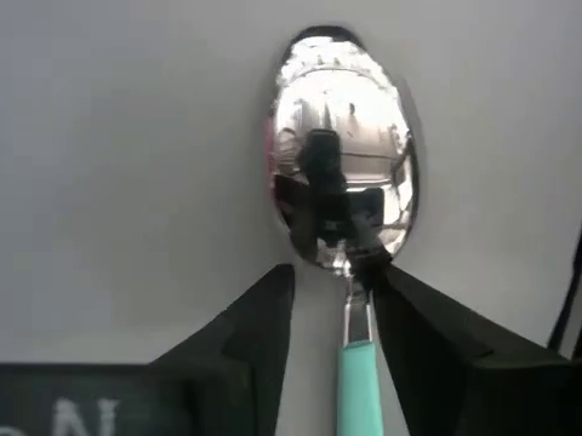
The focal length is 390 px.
Please tell me how far I should go up or down in the end effector's frame to center on the spoon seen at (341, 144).
up: 40 millimeters

how much left or right till im lined up with the teal handle
right: 6 millimeters

